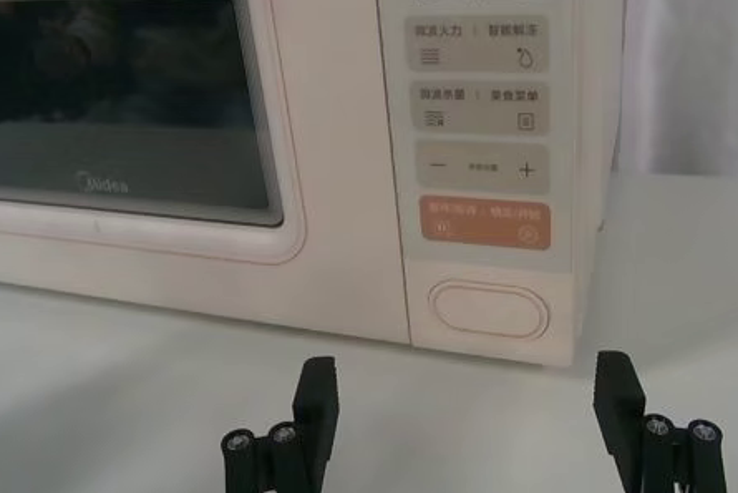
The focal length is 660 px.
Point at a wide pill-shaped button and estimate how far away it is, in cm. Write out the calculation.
Position in the image: (490, 309)
Opposite edges: (429, 302), (548, 316)
Size in pixels = sqrt((548 - 429)**2 + (316 - 302)**2) = 120 px
Actual size ~ 5.7 cm
Distance from the camera = focal length * actual size / size in pixels = 660 * 5.7 / 120 = 31.4 cm
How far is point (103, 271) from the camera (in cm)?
37.9
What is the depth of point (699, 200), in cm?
48.3
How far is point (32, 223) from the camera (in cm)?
38.2
